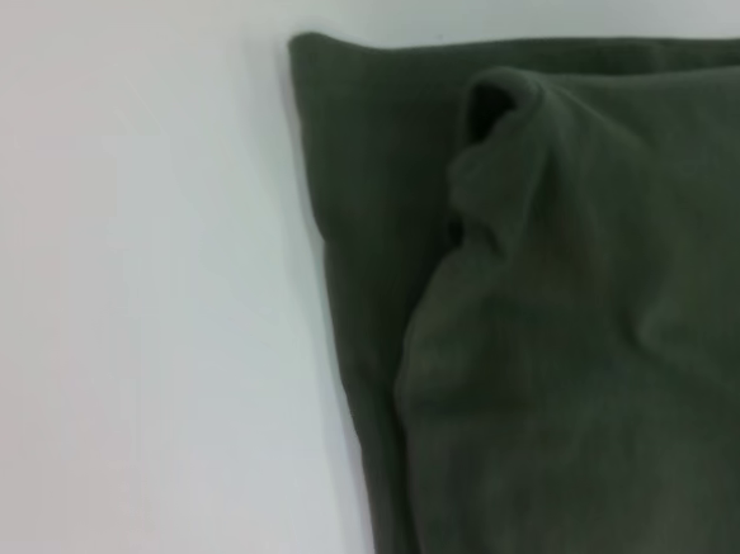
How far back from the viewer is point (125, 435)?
0.685 feet

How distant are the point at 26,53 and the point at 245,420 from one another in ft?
0.400

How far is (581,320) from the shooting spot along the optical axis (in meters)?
0.251

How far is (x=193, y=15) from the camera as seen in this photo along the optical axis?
240 millimetres

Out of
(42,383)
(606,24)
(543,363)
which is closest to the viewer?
(42,383)

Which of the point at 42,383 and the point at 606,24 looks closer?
the point at 42,383

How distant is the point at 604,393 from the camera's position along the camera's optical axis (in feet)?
0.820

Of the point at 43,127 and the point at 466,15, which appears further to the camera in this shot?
the point at 466,15

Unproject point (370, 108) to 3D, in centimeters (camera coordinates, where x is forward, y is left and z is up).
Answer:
(25.2, 0.0, 5.5)

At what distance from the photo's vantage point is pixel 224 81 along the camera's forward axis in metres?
0.239

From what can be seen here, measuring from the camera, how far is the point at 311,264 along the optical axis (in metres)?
0.237

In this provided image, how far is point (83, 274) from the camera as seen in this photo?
213 millimetres

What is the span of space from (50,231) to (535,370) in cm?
14.9

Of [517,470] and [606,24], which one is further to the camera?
[606,24]

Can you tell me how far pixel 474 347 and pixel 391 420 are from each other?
0.034 metres

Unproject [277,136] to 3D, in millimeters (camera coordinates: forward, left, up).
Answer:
(241, 29, 44)

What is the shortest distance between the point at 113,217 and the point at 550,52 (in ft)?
0.537

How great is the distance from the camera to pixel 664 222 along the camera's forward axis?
26.3 cm

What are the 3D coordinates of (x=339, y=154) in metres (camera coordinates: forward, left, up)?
(0.245, 0.010, 0.039)

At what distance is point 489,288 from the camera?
24.2cm

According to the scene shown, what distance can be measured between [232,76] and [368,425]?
0.378 feet

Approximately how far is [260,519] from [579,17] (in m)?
0.210

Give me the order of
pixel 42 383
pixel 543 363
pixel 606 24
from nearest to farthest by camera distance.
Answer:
pixel 42 383, pixel 543 363, pixel 606 24
